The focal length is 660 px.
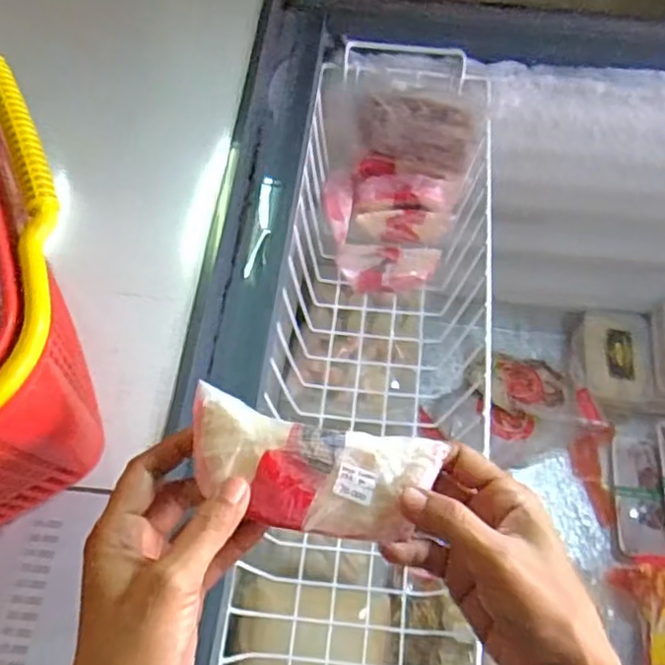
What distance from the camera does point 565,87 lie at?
787 millimetres

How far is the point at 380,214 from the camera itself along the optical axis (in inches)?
33.53

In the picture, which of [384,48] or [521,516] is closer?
[521,516]

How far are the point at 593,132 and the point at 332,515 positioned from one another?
0.692 meters

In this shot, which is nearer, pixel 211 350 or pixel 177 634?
pixel 177 634

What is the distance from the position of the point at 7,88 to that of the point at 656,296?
112.3cm

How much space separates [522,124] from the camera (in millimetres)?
832

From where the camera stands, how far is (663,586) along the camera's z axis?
1.040 m

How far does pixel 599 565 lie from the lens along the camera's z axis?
118.9cm

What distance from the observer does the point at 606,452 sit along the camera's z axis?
127.2cm

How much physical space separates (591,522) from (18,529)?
3.544ft

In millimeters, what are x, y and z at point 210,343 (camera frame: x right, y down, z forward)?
(-106, 9, 580)

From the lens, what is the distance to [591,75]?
773mm

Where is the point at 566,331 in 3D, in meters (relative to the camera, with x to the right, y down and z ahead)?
(0.482, -0.002, 1.343)

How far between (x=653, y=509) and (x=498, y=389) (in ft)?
1.157

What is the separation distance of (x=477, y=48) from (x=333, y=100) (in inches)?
7.76

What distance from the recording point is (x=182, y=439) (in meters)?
0.357

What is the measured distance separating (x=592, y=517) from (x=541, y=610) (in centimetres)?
103.3

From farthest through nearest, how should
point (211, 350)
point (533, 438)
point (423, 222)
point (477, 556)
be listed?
point (533, 438)
point (423, 222)
point (211, 350)
point (477, 556)

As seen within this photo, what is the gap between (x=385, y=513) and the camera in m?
0.335

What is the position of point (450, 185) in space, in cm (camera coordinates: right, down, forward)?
(15.2, -18.8, 84.3)

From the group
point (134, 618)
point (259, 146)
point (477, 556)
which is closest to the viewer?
point (134, 618)

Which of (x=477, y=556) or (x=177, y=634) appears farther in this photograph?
(x=477, y=556)
